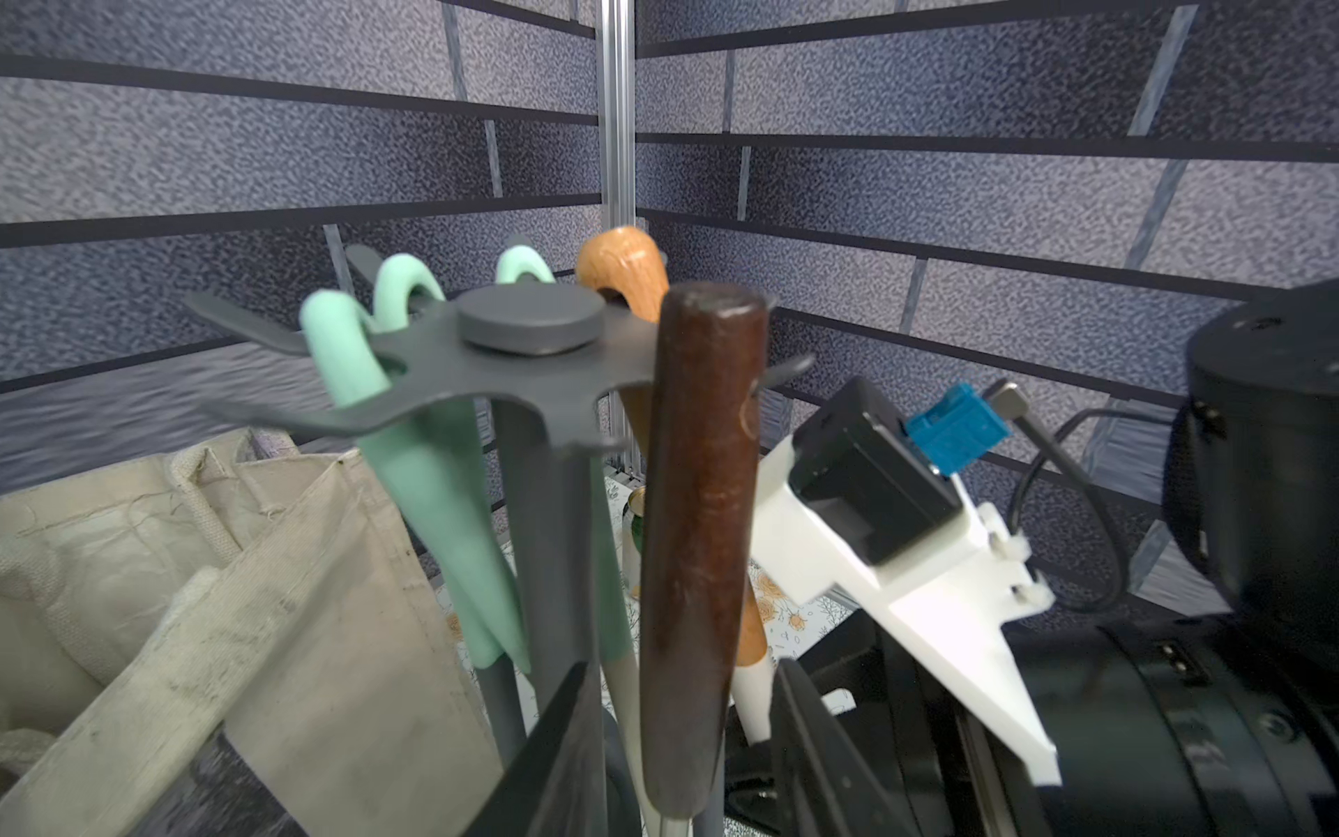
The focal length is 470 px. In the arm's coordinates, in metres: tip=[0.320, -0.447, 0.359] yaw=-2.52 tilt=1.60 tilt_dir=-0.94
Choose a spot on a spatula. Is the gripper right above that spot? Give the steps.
Spatula: at (703, 471)
Where the gripper would land: (677, 681)
Offset right in the picture ~ 0.004 m
Offset up in the picture ~ 0.001 m
Picture right, in the arm's axes = (cos(yaw), sin(yaw)) = (cos(-2.52), sin(-2.52)) = (-0.813, -0.582)
Picture up, in the arm's axes = (-sin(yaw), cos(yaw)) = (0.582, -0.813)
Move = offset right * picture right + offset up * picture up = 0.004 * (-0.813, -0.582) + 0.001 * (0.582, -0.813) = (-0.003, -0.003) m
Target = tip + move = (0.320, -0.447) + (-0.003, -0.003) = (0.317, -0.450) m
Distance to move = sqrt((-0.003)**2 + (-0.003)**2) = 0.004 m
Lined up (within 0.02 m)? 0.004 < 0.02, so yes
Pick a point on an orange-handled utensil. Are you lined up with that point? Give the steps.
Orange-handled utensil: at (623, 276)
Where the gripper would land: (677, 681)
Offset right in the picture ~ -0.013 m
Offset up in the picture ~ 0.045 m
Picture right, in the arm's axes = (cos(yaw), sin(yaw)) = (cos(-2.52), sin(-2.52)) = (-0.813, -0.582)
Picture up, in the arm's axes = (-sin(yaw), cos(yaw)) = (0.582, -0.813)
Move = offset right * picture right + offset up * picture up = -0.013 * (-0.813, -0.582) + 0.045 * (0.582, -0.813) = (0.037, -0.029) m
Target = tip + move = (0.320, -0.447) + (0.037, -0.029) = (0.357, -0.476) m
Distance to move = sqrt(0.037**2 + (-0.029)**2) = 0.047 m
Lined up (within 0.02 m)? 0.047 >= 0.02, so no
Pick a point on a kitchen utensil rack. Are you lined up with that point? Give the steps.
Kitchen utensil rack: at (532, 326)
Where the gripper would land: (677, 681)
Offset right in the picture ~ -0.025 m
Offset up in the picture ~ 0.012 m
Picture right, in the arm's axes = (cos(yaw), sin(yaw)) = (cos(-2.52), sin(-2.52)) = (-0.813, -0.582)
Picture up, in the arm's axes = (-sin(yaw), cos(yaw)) = (0.582, -0.813)
Move = offset right * picture right + offset up * picture up = -0.025 * (-0.813, -0.582) + 0.012 * (0.582, -0.813) = (0.027, 0.005) m
Target = tip + move = (0.320, -0.447) + (0.027, 0.005) = (0.347, -0.442) m
Distance to move = sqrt(0.027**2 + 0.005**2) = 0.027 m
Lined up (within 0.02 m)? 0.027 >= 0.02, so no
